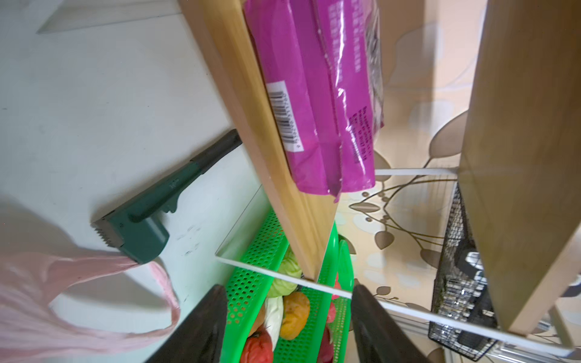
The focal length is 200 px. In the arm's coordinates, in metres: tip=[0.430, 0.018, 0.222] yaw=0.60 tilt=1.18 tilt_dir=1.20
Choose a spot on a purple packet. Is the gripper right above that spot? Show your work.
Purple packet: pixel (314, 94)
Going straight down, the gripper lands at: (85, 251)
Offset right in the image ≈ 0.023 m
Offset up in the image ≈ 0.101 m
Image right, in the arm's axes = (cos(yaw), sin(yaw)) = (cos(0.60), sin(0.60)) = (0.825, 0.565)
Image up, in the arm's axes = (-sin(yaw), cos(yaw)) = (-0.565, 0.825)
Move = offset right × image right + offset up × image up = 0.023 × (0.825, 0.565) + 0.101 × (-0.565, 0.825) = (-0.038, 0.096) m
Goal = tip + move = (0.430, 0.018) + (-0.038, 0.096) = (0.392, 0.114) m
Distance to move = √((-0.038)² + 0.096²) = 0.103 m
Lined up (within 0.02 m)? 0.103 ≥ 0.02, so no
